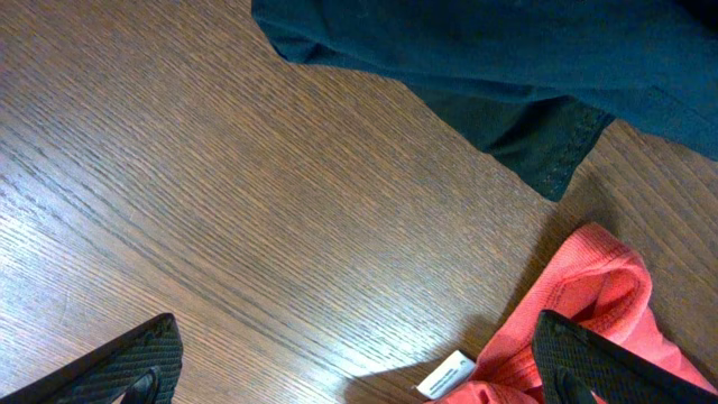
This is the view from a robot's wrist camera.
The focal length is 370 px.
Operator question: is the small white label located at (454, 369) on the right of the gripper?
Yes.
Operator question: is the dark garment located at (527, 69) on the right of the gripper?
Yes.
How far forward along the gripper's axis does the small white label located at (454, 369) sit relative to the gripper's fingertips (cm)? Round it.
7
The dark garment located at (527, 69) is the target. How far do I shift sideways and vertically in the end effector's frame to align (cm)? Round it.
5 to the right and 6 up
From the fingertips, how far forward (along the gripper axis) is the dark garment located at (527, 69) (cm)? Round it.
4
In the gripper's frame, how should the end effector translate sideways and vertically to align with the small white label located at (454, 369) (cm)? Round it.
5 to the right and 10 down
